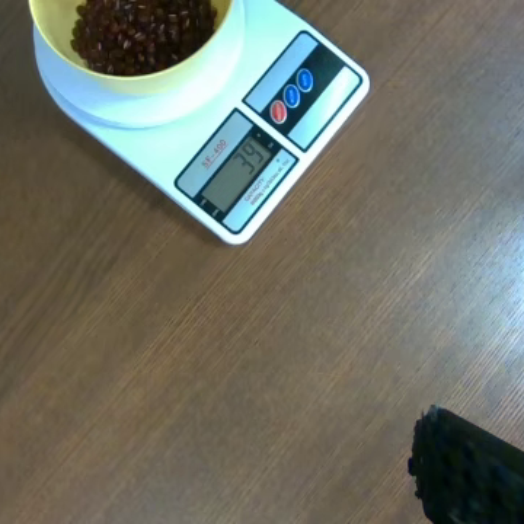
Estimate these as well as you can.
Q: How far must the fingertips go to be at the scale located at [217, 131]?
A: About 0.253 m
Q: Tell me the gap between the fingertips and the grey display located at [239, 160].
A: About 0.245 m
